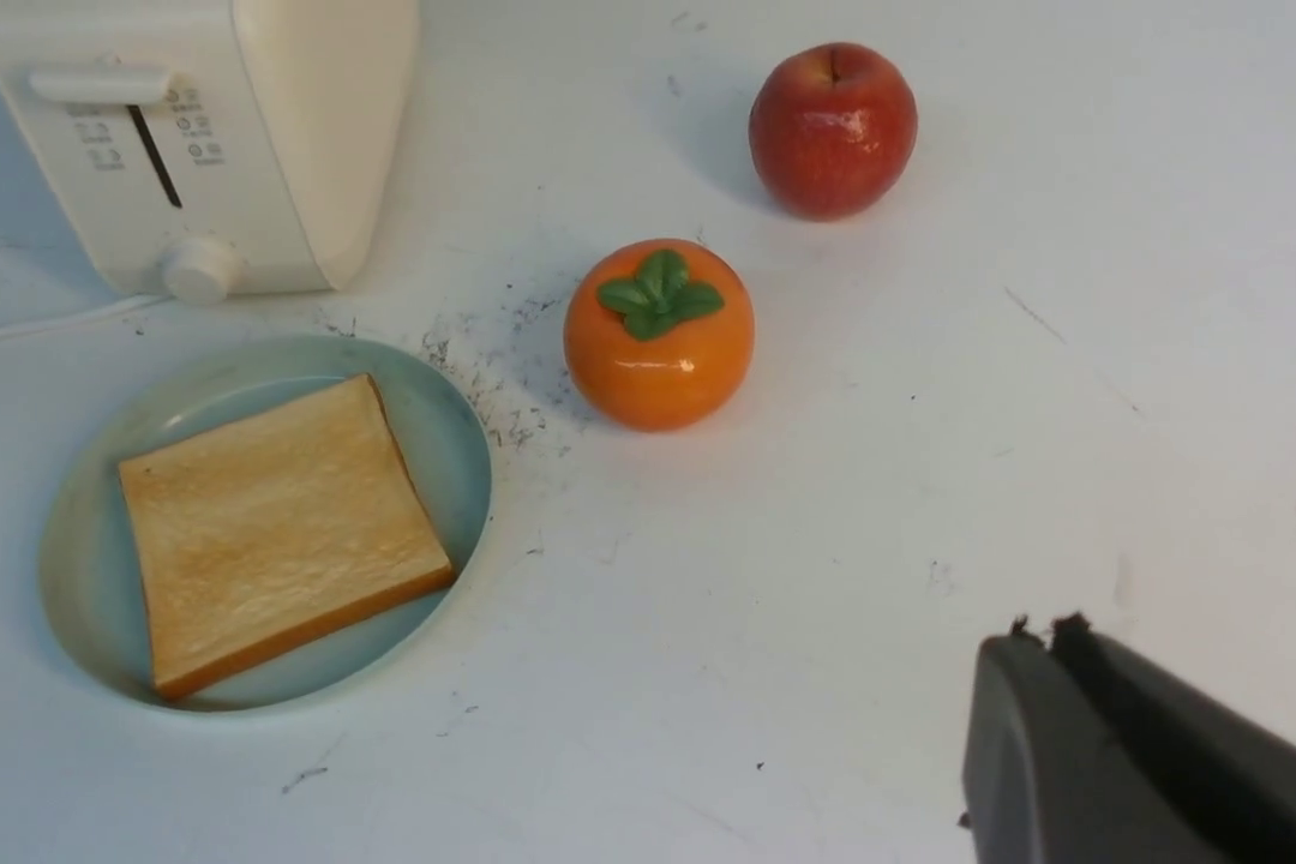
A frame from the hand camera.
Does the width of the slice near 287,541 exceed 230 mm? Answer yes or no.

No.

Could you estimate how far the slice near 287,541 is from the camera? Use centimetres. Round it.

42

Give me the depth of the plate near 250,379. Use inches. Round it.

20

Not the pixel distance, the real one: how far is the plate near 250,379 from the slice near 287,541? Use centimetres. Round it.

12

